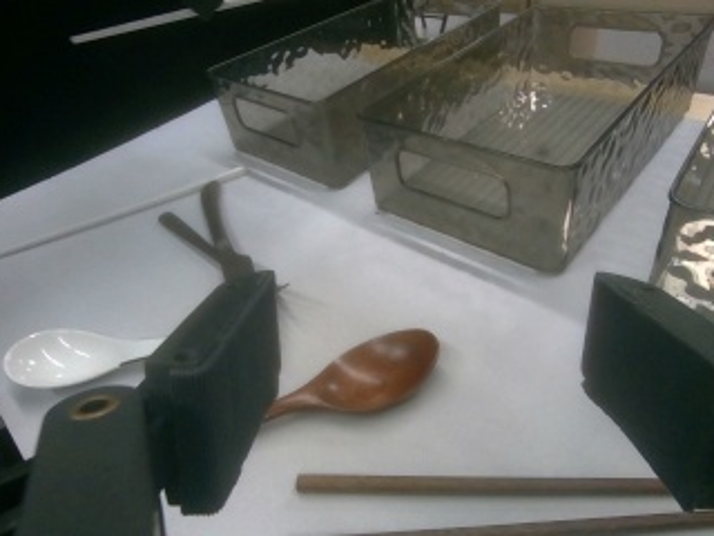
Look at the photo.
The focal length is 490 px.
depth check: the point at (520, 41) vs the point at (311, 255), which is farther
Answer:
the point at (520, 41)
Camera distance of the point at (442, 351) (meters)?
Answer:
around 0.263 m
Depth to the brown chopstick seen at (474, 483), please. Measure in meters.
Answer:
around 0.205 m
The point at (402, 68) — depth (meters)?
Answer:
around 0.401 m
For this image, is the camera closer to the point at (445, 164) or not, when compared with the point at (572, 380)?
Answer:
no
